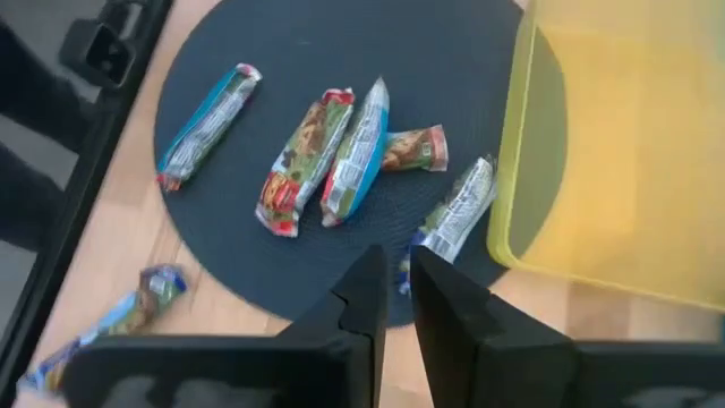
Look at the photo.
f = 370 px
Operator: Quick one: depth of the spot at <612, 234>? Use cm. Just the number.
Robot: 30.1
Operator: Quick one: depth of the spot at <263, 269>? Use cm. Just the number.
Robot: 30.7
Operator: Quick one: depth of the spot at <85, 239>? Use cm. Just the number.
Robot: 32.6
